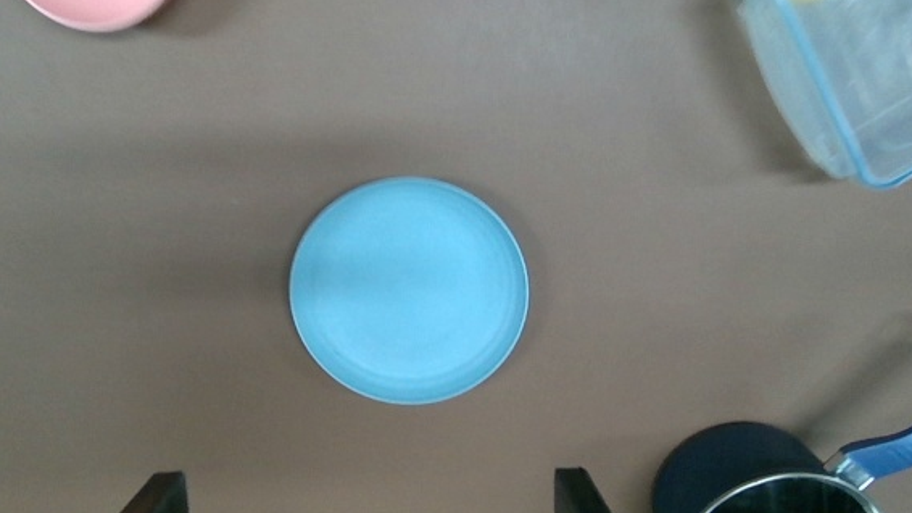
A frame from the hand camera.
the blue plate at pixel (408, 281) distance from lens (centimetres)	54.3
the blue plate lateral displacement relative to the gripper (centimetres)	0.9 to the right
